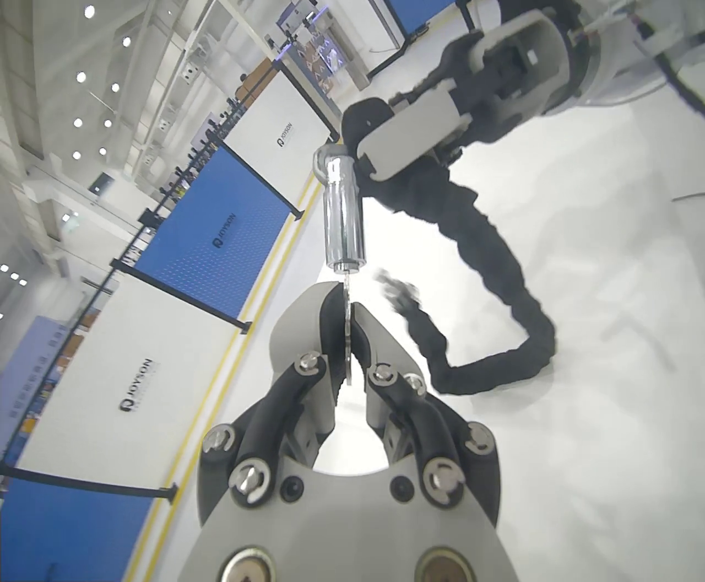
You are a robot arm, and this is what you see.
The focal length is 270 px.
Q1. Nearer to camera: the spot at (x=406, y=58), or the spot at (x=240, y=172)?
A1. spot at (x=240, y=172)

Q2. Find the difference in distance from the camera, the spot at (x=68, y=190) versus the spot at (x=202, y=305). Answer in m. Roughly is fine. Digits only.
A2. 2.0

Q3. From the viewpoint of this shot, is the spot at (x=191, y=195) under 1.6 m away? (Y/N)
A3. N

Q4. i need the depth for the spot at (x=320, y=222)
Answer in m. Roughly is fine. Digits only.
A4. 2.6

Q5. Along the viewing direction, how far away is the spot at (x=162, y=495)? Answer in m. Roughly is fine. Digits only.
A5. 2.0

